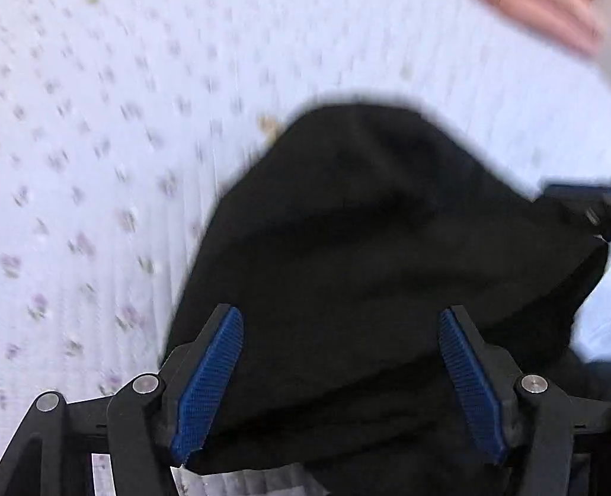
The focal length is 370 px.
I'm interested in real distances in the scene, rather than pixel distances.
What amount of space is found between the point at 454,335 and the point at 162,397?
81mm

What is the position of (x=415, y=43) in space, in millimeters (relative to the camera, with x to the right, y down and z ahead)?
(145, -278, 424)

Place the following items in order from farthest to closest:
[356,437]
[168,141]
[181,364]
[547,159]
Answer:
[547,159], [168,141], [356,437], [181,364]

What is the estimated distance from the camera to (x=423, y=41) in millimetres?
437

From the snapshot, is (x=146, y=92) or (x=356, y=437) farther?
(x=146, y=92)

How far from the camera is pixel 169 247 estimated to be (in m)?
0.213

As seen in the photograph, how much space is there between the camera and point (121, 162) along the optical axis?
8.87 inches

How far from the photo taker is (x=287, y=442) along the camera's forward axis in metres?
0.172

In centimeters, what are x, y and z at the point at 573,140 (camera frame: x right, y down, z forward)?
(45.6, -17.4, 47.9)

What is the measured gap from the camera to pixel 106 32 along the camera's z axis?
0.891 ft

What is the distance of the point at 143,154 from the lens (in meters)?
0.233

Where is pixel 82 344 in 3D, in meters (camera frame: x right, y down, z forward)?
(-0.126, 0.056, 0.171)

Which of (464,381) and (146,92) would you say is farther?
(146,92)

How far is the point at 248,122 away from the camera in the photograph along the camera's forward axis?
0.272 meters

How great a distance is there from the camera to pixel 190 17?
0.313m

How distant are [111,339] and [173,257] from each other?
63 mm

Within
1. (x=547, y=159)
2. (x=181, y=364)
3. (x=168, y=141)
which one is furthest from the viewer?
(x=547, y=159)

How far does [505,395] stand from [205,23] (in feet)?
1.280

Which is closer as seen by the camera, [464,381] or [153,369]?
[464,381]

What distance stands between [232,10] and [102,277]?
317 mm

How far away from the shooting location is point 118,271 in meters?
0.196

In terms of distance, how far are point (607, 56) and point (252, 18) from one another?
6.560 feet

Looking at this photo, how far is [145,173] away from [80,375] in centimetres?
13.6
